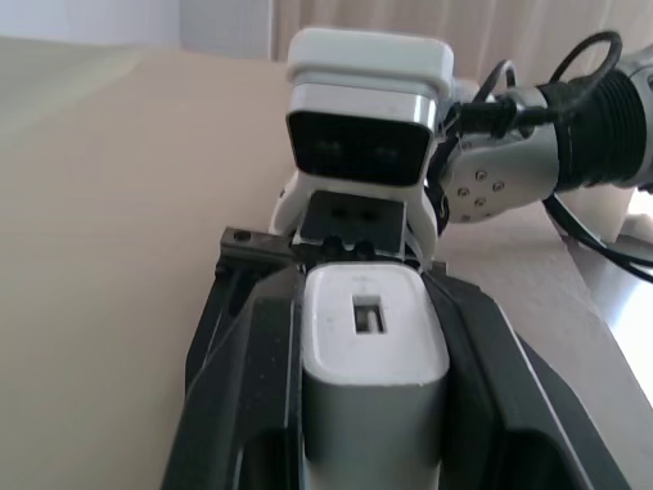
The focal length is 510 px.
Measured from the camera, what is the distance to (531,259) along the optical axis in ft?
0.960

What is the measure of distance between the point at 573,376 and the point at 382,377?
0.179 meters

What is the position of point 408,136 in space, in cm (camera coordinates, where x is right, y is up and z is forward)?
(2.2, 2.9, 13.9)

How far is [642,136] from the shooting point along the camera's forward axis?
237 millimetres

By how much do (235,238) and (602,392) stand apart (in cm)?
15.9

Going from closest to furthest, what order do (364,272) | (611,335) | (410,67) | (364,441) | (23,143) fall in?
(364,441)
(364,272)
(410,67)
(611,335)
(23,143)

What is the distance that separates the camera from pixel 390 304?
8.4cm

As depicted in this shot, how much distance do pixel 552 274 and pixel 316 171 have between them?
0.564 ft

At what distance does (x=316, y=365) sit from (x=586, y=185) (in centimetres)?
23.9

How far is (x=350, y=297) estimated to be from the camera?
0.280 ft

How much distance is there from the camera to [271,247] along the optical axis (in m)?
0.176

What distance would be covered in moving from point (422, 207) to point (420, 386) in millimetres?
119

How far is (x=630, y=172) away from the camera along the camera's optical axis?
0.249m

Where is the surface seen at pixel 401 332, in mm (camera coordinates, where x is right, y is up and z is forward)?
(11, -13, 78)

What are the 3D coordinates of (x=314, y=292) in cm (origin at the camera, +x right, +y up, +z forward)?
(-0.2, -0.8, 8.7)

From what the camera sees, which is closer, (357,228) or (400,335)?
(400,335)

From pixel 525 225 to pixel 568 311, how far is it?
3.17 inches

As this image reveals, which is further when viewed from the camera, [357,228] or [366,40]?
[357,228]

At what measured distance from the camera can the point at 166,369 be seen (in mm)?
196

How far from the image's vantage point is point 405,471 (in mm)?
76

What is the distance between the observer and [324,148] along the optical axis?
0.154 metres

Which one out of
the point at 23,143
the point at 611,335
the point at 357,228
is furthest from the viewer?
the point at 23,143

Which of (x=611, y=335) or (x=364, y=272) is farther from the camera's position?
(x=611, y=335)
